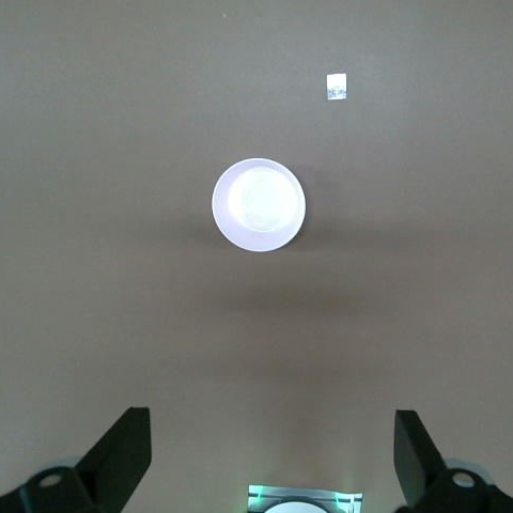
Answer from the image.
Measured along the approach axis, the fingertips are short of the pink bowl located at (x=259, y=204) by 410 mm.
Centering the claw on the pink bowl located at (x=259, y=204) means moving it 47 mm left and 103 mm up.
